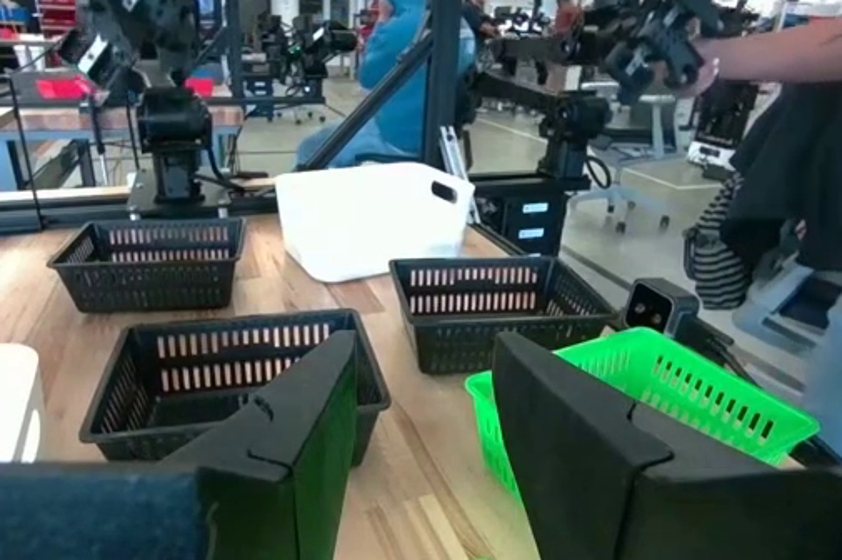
[request] Looking at the gripper, is the green basket @ (672, 379) off to its left or its right?
[reply] right
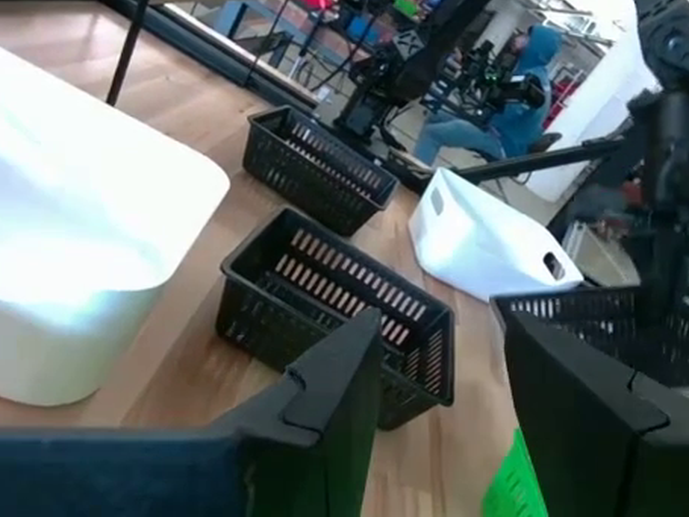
[request] Looking at the gripper, is the white basket @ (473, 256) off to its left or its right?
[reply] right
